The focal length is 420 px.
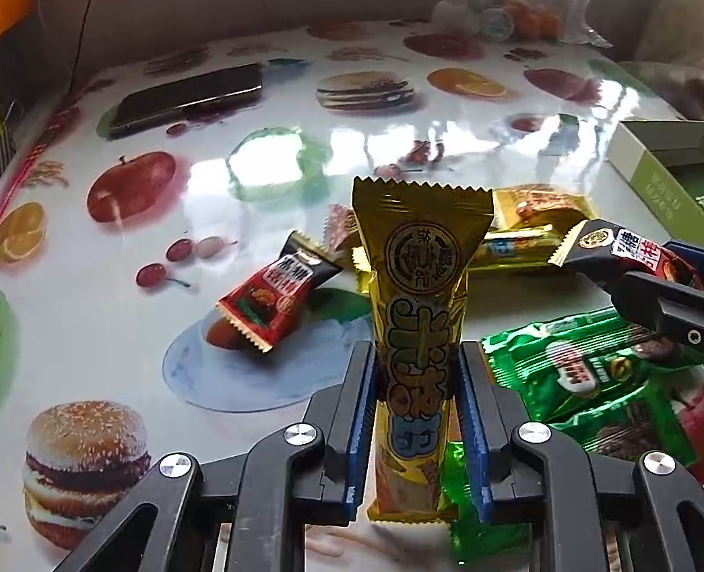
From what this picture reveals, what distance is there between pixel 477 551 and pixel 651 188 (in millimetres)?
269

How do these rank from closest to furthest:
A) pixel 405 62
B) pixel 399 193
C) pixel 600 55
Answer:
pixel 399 193, pixel 405 62, pixel 600 55

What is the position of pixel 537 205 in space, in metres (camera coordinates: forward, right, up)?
(0.230, 0.112, 0.048)

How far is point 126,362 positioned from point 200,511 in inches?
6.36

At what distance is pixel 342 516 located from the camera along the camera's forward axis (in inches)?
2.81

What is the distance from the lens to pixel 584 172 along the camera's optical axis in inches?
10.92

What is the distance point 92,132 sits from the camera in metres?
0.350

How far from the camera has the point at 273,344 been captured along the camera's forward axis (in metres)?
0.197

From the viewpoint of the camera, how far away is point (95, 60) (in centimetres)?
44.7

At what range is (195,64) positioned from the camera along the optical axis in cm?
42.8

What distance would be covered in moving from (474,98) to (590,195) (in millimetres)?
154

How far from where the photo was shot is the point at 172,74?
41.5cm

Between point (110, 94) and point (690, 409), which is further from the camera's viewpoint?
point (110, 94)

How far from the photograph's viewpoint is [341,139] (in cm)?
30.9

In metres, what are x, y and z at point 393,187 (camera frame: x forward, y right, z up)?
(0.099, 0.010, 0.024)

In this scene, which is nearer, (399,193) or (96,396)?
(399,193)

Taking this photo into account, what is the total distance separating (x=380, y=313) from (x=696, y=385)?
20.0 cm

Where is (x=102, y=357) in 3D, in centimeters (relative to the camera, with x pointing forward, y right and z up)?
(20.3, -14.3, -4.3)

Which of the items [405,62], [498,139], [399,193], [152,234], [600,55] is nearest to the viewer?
[399,193]

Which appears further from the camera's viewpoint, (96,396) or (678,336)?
(96,396)

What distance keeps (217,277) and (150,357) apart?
0.200 ft

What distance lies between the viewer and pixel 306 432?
3.30 inches

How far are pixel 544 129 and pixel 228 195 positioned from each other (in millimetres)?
267
